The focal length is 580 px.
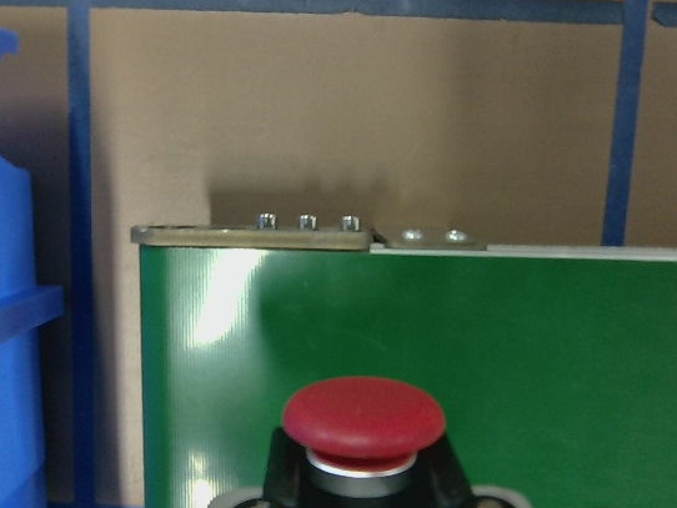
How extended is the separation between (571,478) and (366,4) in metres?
0.20

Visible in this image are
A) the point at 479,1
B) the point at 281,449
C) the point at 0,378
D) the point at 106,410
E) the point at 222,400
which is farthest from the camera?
the point at 106,410

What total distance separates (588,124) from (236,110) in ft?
0.50

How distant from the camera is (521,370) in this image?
199mm

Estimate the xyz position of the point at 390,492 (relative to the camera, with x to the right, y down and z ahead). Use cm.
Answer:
(1.1, 5.1, 12.5)

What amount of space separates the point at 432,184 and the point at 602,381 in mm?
105

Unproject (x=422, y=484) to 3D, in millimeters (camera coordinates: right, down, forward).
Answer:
(18, 50, 126)

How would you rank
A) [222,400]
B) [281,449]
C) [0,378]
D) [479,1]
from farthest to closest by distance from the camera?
[479,1] → [0,378] → [222,400] → [281,449]

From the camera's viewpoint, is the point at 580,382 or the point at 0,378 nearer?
the point at 580,382

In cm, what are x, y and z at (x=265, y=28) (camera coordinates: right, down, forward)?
(-3.2, -9.7, 24.9)

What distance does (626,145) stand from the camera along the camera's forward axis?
0.837 ft

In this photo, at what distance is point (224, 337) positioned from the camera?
7.70 inches

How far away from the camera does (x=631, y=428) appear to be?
0.20 m

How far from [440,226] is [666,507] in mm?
134

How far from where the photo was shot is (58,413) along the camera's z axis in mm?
271

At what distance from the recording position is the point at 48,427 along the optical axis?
0.891 ft

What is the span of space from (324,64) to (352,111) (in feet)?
0.08

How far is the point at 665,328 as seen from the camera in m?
0.20

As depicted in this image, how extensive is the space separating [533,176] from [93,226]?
19.8 cm

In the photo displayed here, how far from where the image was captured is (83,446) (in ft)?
0.90

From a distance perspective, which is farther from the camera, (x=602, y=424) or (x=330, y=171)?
(x=330, y=171)

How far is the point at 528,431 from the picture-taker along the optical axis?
0.20 meters

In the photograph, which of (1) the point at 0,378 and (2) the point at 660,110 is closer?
(1) the point at 0,378
